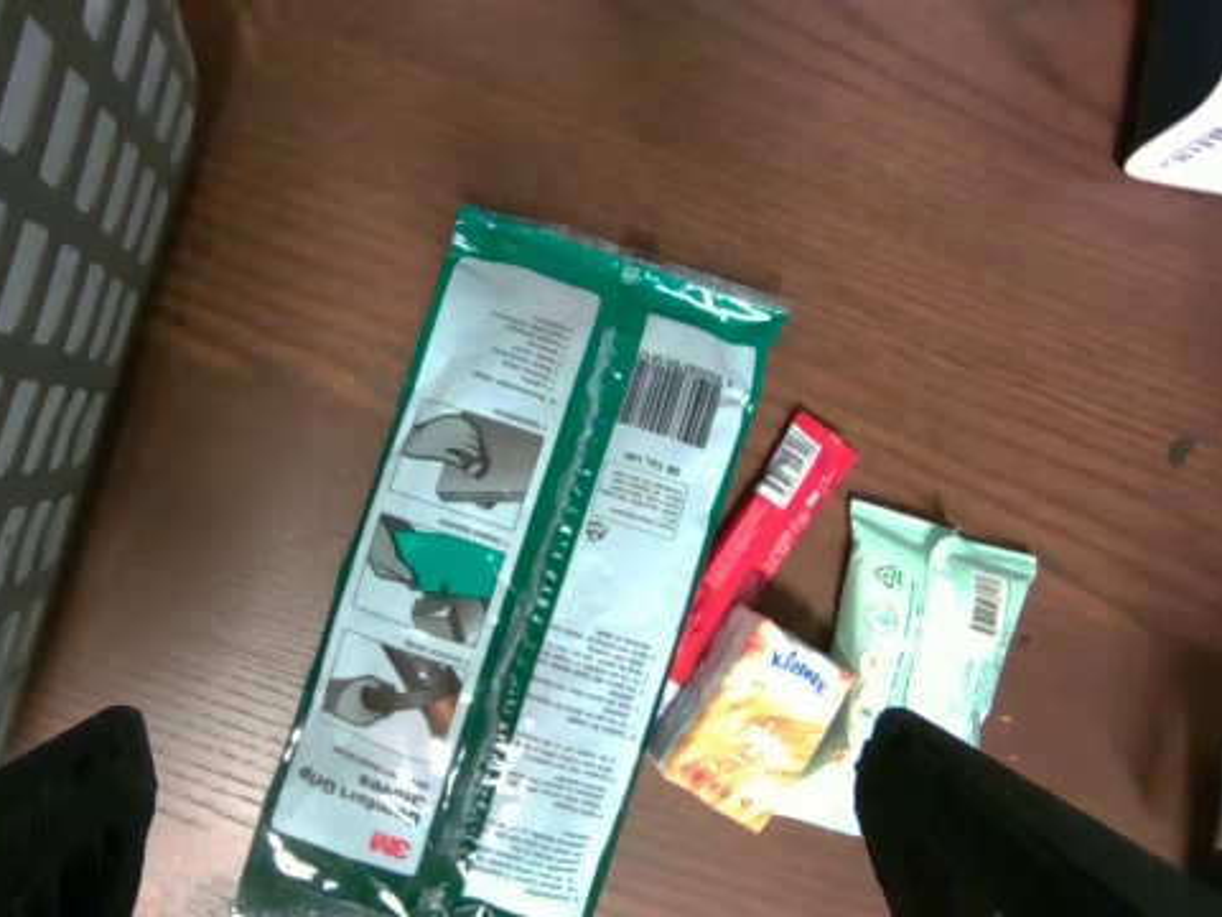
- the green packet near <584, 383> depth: 13 in
